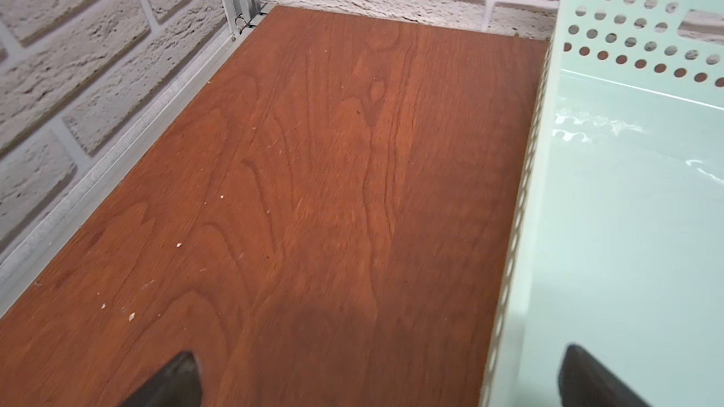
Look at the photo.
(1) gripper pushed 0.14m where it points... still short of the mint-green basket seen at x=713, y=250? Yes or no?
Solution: No.
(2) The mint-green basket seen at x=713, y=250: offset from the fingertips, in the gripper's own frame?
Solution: Right: 0.195m, down: 0.059m, forward: 0.106m.
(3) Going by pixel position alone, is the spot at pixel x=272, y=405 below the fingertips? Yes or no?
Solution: Yes.
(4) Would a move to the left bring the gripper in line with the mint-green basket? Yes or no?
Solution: No.
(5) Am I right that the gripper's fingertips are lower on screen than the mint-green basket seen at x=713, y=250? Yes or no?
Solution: Yes.
